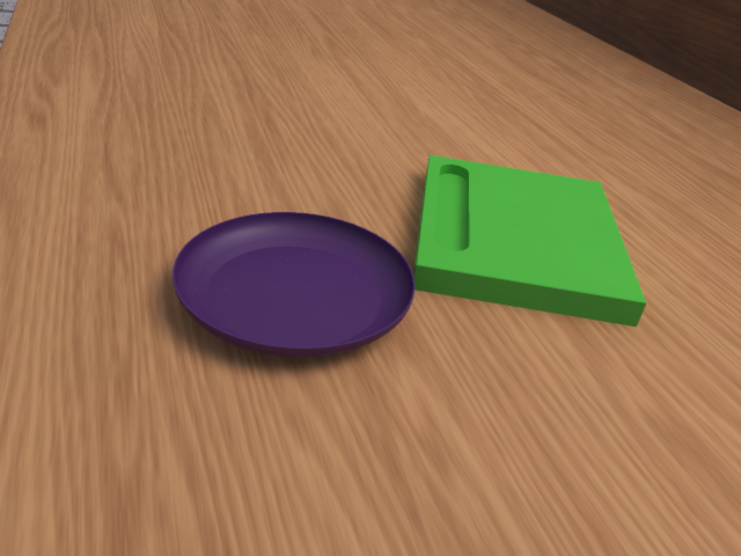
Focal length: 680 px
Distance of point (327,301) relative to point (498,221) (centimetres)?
14.4 cm
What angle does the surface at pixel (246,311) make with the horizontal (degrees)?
0°
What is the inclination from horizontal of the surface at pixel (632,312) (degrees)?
90°
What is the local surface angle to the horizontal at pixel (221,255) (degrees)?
22°
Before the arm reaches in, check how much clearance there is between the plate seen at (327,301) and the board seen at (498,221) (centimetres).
0.4 cm
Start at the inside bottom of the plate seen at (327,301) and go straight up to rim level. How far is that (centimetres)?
1.5 cm
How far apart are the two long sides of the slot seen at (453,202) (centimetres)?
2.3 cm
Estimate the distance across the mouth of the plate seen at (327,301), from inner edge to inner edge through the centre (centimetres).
13.5 cm
